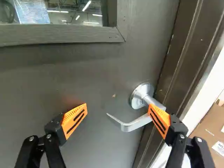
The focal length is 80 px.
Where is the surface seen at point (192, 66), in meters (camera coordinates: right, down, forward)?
(0.175, -0.047, 0.184)

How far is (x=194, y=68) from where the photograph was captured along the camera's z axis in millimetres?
184

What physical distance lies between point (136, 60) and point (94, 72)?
97 mm

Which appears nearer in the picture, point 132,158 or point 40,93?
point 40,93

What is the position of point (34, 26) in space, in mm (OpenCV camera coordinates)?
(-86, -65, 86)

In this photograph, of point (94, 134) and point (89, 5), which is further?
point (94, 134)

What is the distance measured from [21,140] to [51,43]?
6.76 inches

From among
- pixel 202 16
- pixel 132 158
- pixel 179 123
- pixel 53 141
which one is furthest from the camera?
pixel 132 158

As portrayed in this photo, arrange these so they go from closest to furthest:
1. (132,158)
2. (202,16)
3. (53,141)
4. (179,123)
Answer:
1. (53,141)
2. (179,123)
3. (202,16)
4. (132,158)

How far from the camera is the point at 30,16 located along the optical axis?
0.09m

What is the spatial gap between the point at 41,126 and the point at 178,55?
324 mm

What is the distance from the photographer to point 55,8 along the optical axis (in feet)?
0.34

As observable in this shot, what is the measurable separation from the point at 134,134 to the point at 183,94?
249 millimetres

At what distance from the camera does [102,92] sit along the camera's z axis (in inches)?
6.96

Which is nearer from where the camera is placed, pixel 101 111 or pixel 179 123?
pixel 179 123

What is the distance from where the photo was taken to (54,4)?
10.0 centimetres

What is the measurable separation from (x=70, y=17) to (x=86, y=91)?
0.11 m

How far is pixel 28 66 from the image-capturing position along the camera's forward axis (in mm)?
104

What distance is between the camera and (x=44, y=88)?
12.3cm

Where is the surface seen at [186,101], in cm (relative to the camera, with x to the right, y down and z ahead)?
(18.7, 4.0, 21.5)

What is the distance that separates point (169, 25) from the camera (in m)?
0.19

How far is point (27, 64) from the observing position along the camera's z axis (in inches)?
4.04

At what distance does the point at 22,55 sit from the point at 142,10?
19.2 centimetres
